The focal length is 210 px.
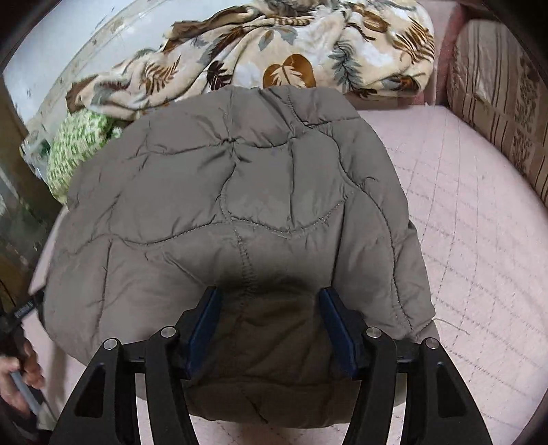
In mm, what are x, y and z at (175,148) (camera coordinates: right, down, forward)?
(-86, -80, 166)

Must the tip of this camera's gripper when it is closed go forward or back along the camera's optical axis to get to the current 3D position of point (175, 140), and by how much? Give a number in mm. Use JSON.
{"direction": "forward", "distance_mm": 41}

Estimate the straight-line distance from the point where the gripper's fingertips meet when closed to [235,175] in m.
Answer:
0.087

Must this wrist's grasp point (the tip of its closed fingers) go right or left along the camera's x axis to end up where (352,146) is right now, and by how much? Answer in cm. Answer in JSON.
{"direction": "right", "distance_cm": 6.3}

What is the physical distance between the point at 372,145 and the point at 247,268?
0.132 metres

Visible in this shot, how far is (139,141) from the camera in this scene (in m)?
0.184

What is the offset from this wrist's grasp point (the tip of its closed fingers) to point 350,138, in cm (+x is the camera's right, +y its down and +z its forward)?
(6.5, -11.8, 2.3)

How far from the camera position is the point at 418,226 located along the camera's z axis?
0.180m

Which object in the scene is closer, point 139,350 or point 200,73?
point 139,350

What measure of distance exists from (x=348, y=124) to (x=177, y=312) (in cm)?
19.7

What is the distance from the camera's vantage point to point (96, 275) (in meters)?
0.109

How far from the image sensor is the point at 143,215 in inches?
4.93

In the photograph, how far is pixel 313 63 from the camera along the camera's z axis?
0.292 meters

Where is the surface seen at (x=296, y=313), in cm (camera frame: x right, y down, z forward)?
(1.4, 4.2, 10.9)

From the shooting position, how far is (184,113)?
0.611 ft

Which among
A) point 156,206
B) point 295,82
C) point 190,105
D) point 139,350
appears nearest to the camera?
point 139,350

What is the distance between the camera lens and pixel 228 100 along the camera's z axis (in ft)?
0.615

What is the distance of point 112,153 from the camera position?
0.632ft

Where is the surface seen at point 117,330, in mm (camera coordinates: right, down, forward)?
(-95, 59, 96)

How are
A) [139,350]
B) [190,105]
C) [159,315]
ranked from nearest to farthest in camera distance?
[139,350]
[159,315]
[190,105]

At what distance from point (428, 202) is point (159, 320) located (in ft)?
0.893

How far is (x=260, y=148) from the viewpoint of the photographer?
168 millimetres

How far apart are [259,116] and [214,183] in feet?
0.304

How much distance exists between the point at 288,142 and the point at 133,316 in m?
0.176

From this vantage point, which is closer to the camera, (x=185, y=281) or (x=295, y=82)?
(x=185, y=281)

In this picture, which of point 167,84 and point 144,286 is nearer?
point 144,286

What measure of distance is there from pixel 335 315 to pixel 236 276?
0.056m
